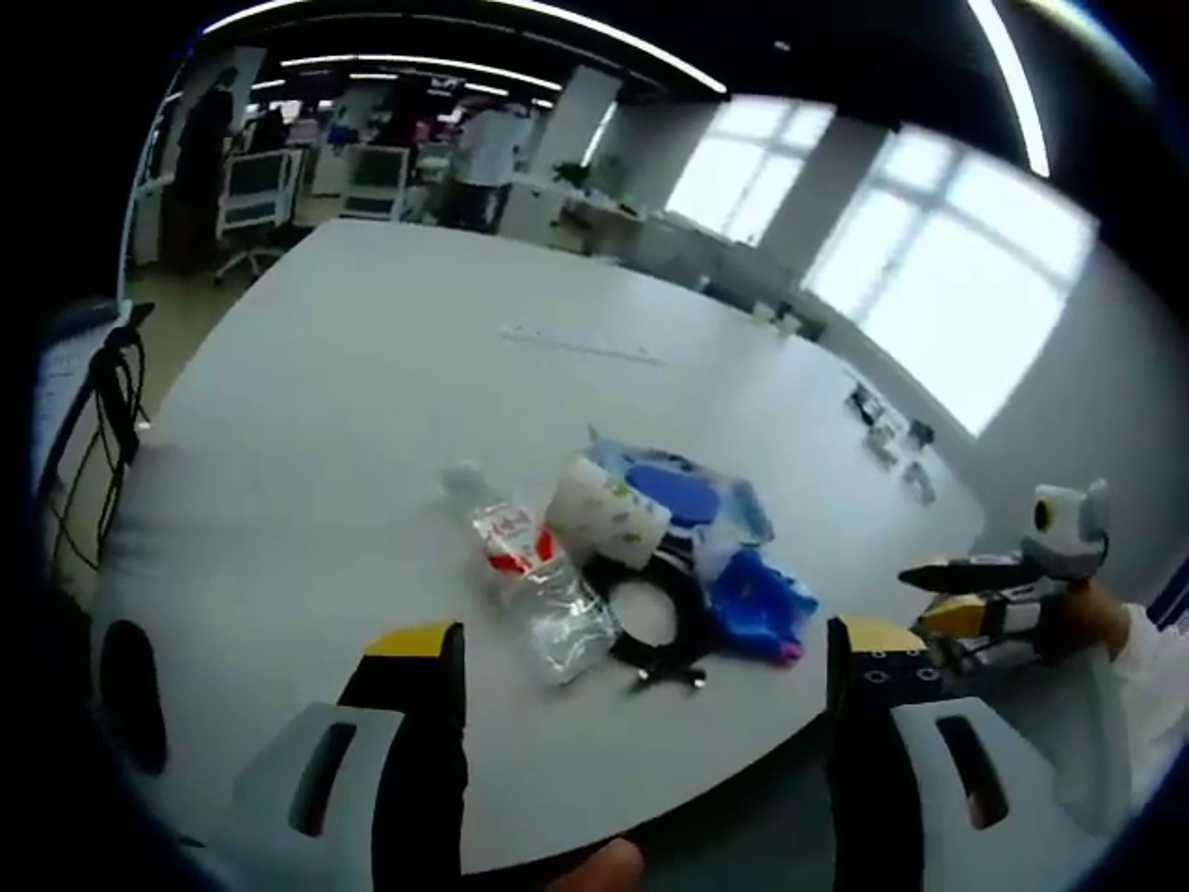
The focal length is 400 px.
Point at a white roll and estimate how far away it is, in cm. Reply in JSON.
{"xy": [597, 511], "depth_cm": 26.8}
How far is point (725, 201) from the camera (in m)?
3.223
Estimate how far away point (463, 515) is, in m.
0.293
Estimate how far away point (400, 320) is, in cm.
44.8
